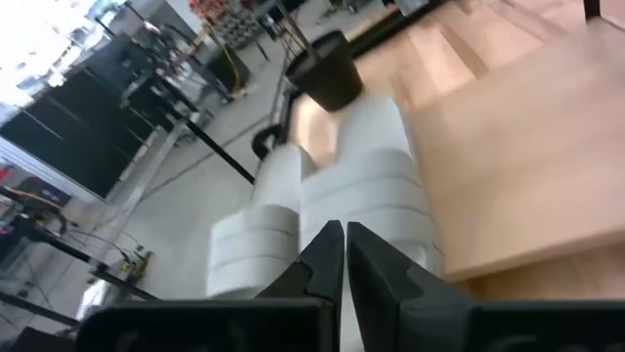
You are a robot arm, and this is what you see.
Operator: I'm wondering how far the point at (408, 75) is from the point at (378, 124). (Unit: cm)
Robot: Roughly 21.6cm in a straight line.
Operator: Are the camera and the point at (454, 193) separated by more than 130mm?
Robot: Yes
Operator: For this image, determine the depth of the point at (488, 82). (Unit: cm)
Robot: Somewhere near 30.8cm.
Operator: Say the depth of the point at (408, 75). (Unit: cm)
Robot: That's 49.4cm.
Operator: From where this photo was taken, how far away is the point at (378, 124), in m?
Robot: Maybe 0.325m.
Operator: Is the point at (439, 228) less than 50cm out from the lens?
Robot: Yes
